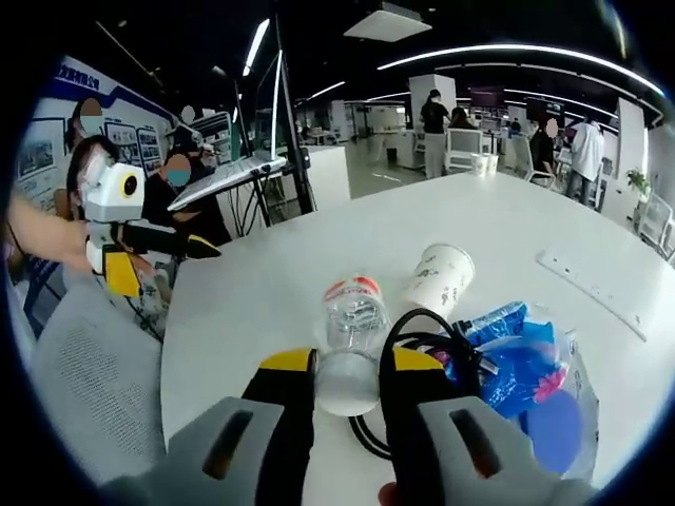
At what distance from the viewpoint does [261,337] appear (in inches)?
9.16

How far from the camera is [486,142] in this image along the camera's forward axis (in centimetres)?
245.5

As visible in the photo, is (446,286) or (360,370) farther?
(446,286)

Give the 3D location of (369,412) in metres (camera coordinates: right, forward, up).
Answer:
(0.017, 0.152, -0.134)

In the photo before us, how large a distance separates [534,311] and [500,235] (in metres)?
0.20

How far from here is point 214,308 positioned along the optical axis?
0.28 m

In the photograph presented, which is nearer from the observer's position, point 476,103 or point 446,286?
point 446,286

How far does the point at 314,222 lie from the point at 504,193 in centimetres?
57.9

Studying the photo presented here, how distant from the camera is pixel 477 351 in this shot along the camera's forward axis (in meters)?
0.15

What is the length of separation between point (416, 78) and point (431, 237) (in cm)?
551.3

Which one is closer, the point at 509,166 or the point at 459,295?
the point at 459,295

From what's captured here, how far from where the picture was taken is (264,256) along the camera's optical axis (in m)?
0.39

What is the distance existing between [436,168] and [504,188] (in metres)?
2.64

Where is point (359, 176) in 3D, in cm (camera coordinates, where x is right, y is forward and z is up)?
(16.7, 362.0, 132.3)

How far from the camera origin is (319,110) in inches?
168.36

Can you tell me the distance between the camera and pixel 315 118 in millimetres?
4368

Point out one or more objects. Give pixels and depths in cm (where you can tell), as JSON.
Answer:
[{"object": "coiled black cable", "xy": [426, 343]}, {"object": "crumpled blue-and-clear plastic bag", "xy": [527, 369]}, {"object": "round white table", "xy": [253, 295], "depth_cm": 29.9}, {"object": "red-and-white label", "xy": [365, 285], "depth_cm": 17.3}]

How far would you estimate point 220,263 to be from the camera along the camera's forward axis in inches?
15.30
